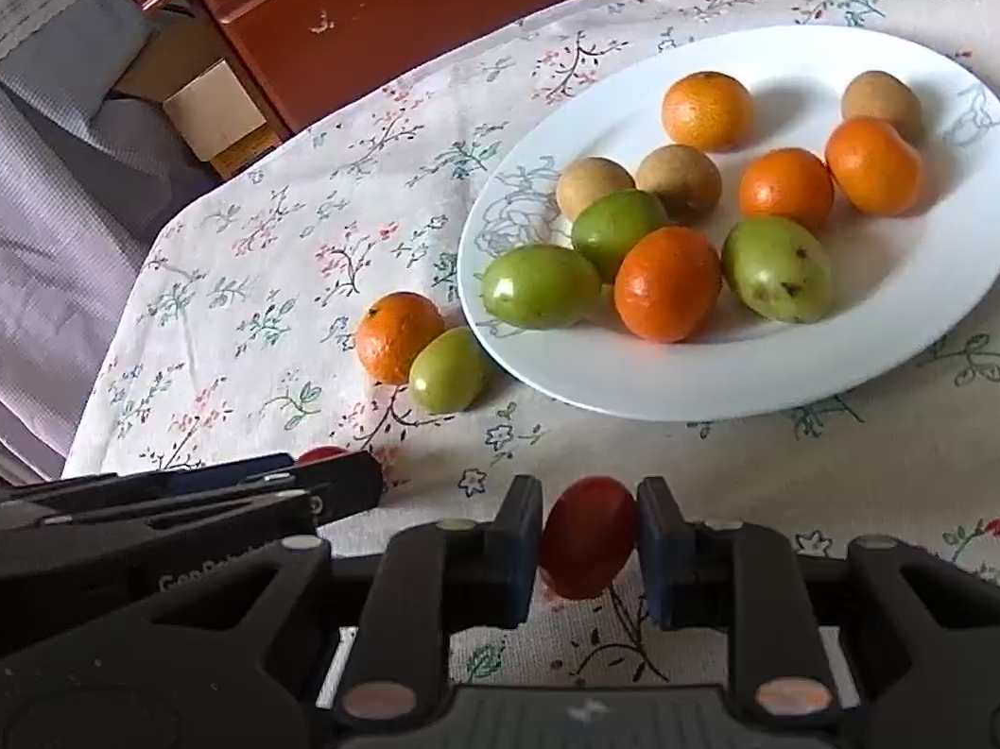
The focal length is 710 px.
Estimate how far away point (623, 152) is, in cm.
28.3
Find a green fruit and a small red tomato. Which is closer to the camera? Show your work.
Green fruit: at (775, 266), depth: about 18.3 cm
Small red tomato: at (592, 526), depth: about 12.8 cm
Compare the depths: 12.8 < 18.3
Answer: small red tomato
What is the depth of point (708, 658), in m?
0.15
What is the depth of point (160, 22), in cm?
64.3
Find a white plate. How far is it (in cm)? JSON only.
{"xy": [906, 275], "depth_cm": 18.7}
